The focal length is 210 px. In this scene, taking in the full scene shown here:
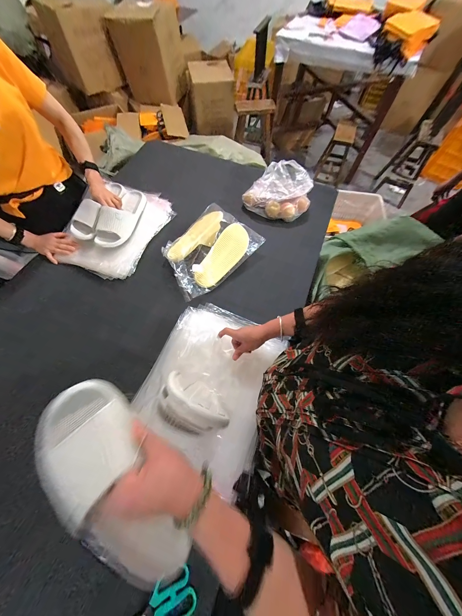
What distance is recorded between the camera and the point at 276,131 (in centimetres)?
193.4

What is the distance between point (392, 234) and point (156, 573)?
141.6 centimetres

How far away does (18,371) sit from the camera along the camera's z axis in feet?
2.197

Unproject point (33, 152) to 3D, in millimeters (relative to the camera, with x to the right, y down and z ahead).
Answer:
(-615, -485, 639)

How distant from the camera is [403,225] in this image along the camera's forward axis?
1029 millimetres

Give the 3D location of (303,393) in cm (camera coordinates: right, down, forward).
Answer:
(9.8, 11.5, 27.6)

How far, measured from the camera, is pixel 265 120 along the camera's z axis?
5.836 ft

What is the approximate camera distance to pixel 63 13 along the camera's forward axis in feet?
4.990

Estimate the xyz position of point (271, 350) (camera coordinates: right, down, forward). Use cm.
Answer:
(11.8, 12.6, 60.2)

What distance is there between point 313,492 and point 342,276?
1161 millimetres

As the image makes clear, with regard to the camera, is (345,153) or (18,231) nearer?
(18,231)

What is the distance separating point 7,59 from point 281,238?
3.197 feet

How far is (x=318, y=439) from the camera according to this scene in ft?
0.730

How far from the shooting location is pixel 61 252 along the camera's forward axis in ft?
2.495

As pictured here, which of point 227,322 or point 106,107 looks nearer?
point 227,322

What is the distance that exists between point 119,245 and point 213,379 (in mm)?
595

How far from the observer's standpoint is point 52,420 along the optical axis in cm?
27.1

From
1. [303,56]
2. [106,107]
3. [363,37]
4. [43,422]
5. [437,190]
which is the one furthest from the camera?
[106,107]

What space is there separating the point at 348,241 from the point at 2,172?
1.425m

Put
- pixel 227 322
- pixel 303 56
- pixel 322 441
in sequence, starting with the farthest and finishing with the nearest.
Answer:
1. pixel 303 56
2. pixel 227 322
3. pixel 322 441

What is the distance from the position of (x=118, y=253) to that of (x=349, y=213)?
1735 mm

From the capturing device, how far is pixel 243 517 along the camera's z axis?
27.0cm

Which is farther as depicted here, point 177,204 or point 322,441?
point 177,204
